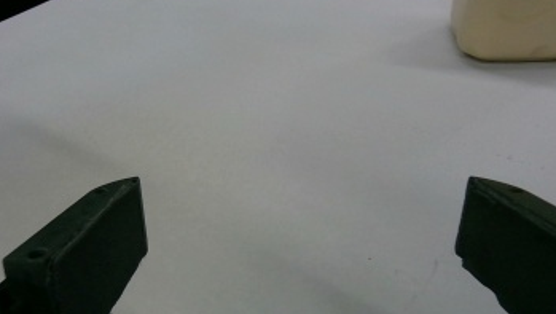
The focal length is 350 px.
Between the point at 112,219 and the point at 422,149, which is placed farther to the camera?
the point at 422,149

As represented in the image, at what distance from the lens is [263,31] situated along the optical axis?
0.335m

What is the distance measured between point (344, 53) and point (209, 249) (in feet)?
0.637

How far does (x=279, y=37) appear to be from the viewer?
31.9cm

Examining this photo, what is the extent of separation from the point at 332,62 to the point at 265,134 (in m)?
0.094

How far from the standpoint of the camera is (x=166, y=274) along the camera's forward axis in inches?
6.20

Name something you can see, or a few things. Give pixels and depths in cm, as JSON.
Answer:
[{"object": "cup", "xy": [526, 16], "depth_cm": 21.5}]

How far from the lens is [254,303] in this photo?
0.467 feet

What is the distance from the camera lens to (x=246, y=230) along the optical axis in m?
0.170

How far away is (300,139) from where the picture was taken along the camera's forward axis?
21.4cm

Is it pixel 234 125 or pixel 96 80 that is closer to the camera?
pixel 234 125

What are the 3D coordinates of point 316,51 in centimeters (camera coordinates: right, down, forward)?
(3.2, -8.7, 29.0)

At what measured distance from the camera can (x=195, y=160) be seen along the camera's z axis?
213 millimetres

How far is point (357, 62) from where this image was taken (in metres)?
0.269

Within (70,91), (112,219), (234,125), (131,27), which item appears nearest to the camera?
(112,219)

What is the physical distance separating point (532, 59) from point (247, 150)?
7.85 inches

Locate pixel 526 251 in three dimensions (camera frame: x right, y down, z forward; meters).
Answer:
(0.053, 0.020, 0.074)

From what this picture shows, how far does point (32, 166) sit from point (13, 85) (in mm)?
148
